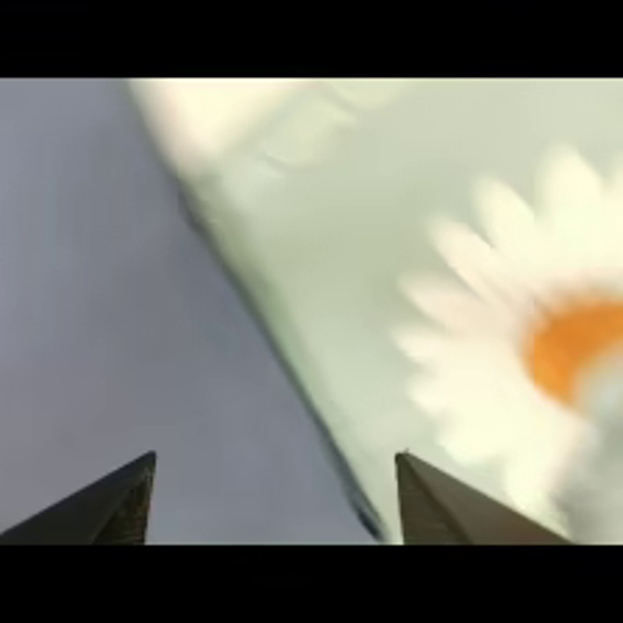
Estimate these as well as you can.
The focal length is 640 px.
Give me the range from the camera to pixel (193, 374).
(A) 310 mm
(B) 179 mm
A
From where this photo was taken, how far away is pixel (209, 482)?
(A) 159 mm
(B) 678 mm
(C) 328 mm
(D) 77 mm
C
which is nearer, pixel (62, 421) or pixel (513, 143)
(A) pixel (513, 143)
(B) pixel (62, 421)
A
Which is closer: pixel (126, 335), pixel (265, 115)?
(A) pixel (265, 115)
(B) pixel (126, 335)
A
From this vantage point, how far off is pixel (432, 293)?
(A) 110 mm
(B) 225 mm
B
